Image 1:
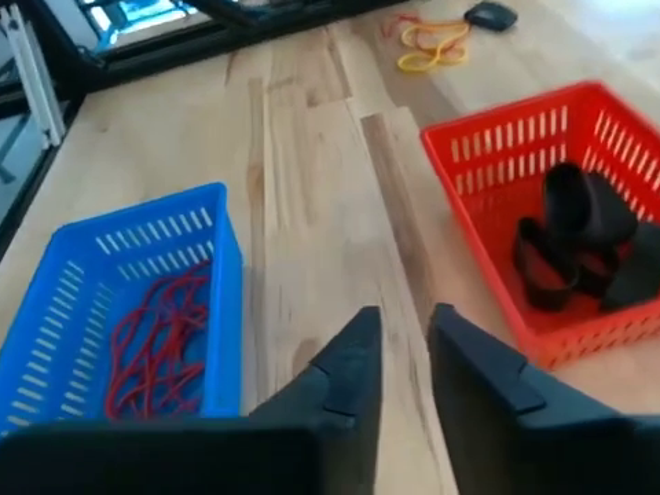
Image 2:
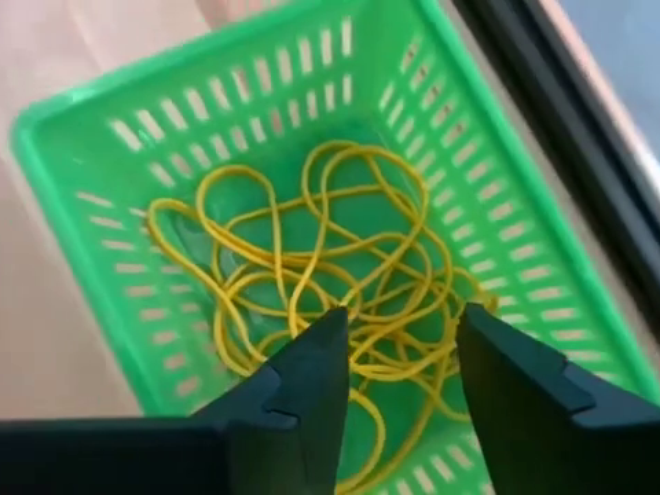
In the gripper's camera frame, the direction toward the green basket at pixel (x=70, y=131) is up.
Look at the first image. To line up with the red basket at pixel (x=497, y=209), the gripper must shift right.
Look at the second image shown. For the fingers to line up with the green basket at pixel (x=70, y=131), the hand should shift 84 mm left.
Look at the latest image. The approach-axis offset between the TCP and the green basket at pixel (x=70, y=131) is 16 mm.
